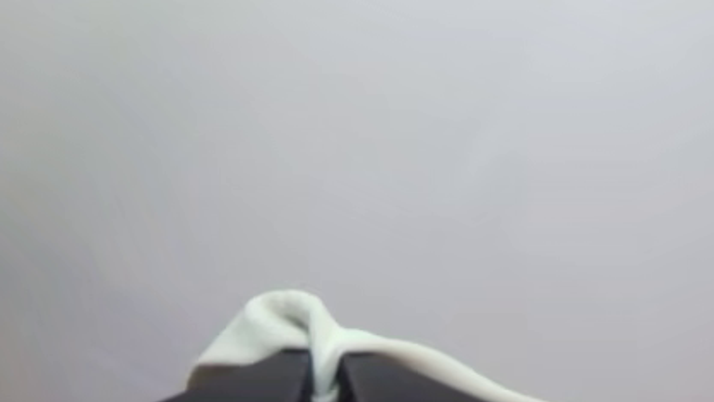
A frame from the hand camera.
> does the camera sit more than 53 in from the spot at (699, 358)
No.
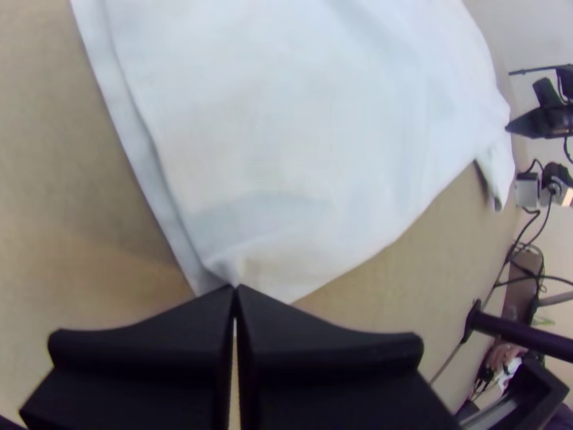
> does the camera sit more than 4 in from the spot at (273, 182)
Yes.
